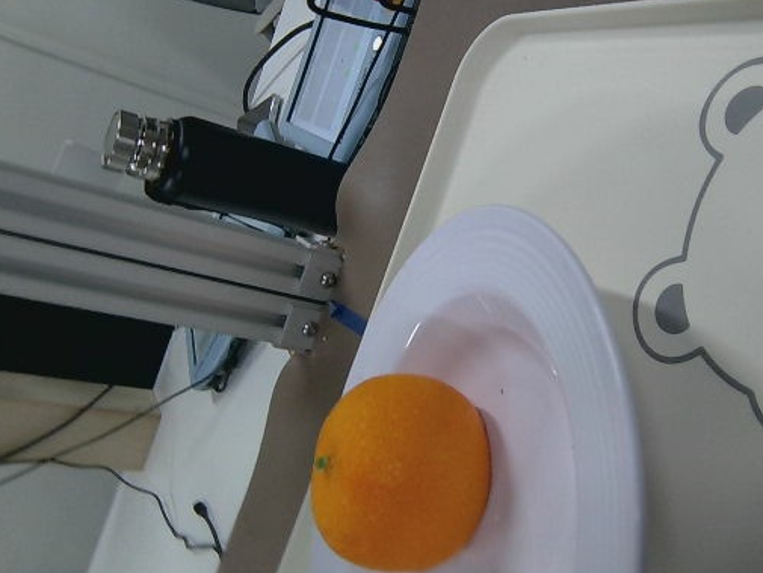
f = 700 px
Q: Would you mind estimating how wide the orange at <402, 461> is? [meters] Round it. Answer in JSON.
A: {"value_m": 0.06}
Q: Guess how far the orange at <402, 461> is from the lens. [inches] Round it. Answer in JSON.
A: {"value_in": 9}
